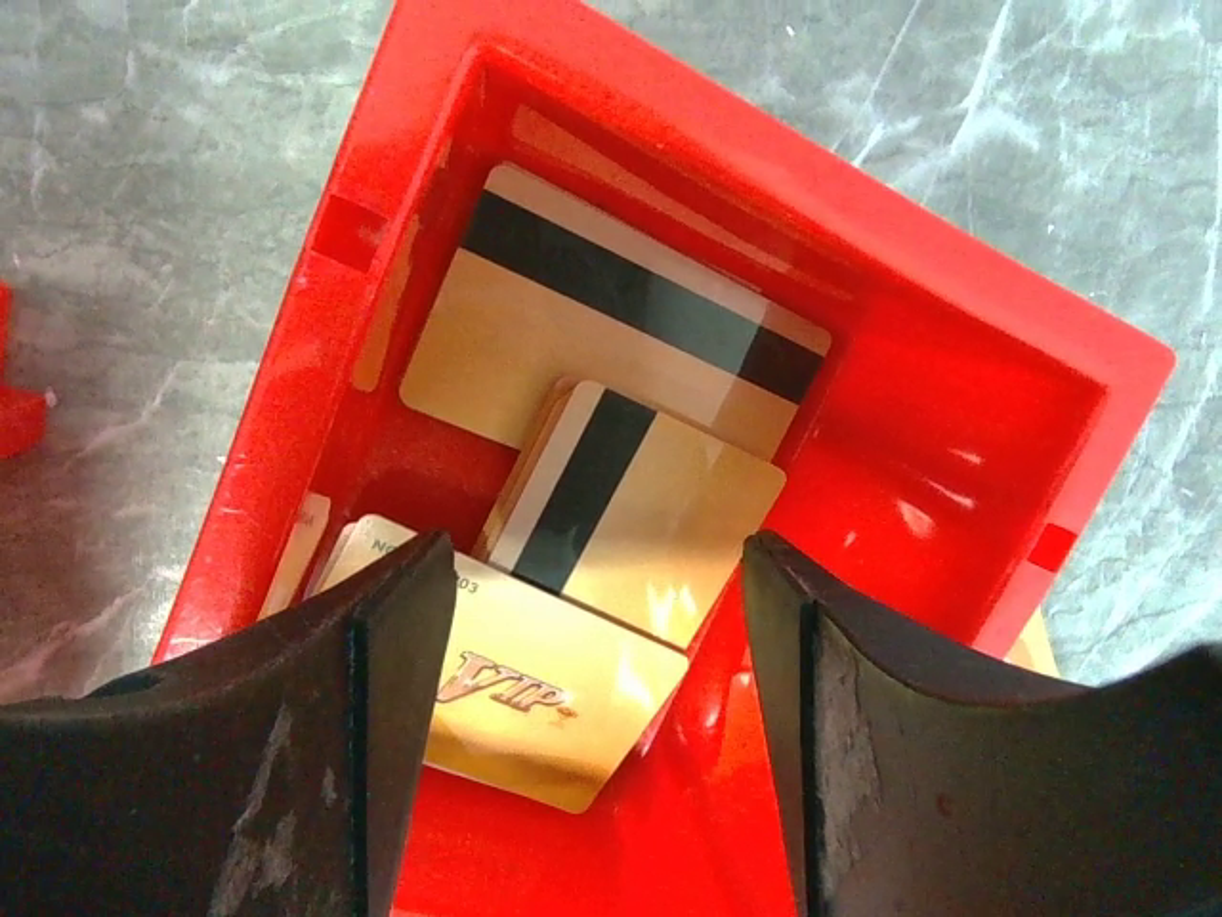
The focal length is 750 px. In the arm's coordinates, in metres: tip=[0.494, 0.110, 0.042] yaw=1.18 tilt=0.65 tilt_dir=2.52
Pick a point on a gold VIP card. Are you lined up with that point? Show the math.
Gold VIP card: pixel (548, 692)
Going straight down, the gripper lands at: (597, 507)
Gap right in the picture ≈ -0.011 m
Gap up in the picture ≈ -0.046 m
Picture right, in the arm's axes = (cos(yaw), sin(yaw)) = (cos(1.18), sin(1.18)) = (0.381, 0.925)
Picture up, in the arm's axes = (-sin(yaw), cos(yaw)) = (-0.925, 0.381)
Move = gap right * picture right + gap up * picture up = -0.011 * (0.381, 0.925) + (-0.046) * (-0.925, 0.381) = (0.038, -0.028) m
New position = tip + move = (0.494, 0.110) + (0.038, -0.028) = (0.532, 0.082) m
Distance to move = sqrt(0.038^2 + (-0.028)^2) = 0.047 m
Lined up (within 0.02 m)? 0.047 >= 0.02, so no
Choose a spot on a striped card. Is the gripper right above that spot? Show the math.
Striped card: pixel (554, 295)
Going straight down, the gripper lands at: (597, 507)
Gap right in the picture ≈ -0.008 m
Gap up in the picture ≈ 0.046 m
Picture right, in the arm's axes = (cos(yaw), sin(yaw)) = (cos(1.18), sin(1.18)) = (0.381, 0.925)
Picture up, in the arm's axes = (-sin(yaw), cos(yaw)) = (-0.925, 0.381)
Move = gap right * picture right + gap up * picture up = -0.008 * (0.381, 0.925) + 0.046 * (-0.925, 0.381) = (-0.046, 0.010) m
New position = tip + move = (0.494, 0.110) + (-0.046, 0.010) = (0.448, 0.120) m
Distance to move = sqrt((-0.046)^2 + 0.010^2) = 0.047 m
Lined up (within 0.02 m)? 0.047 >= 0.02, so no
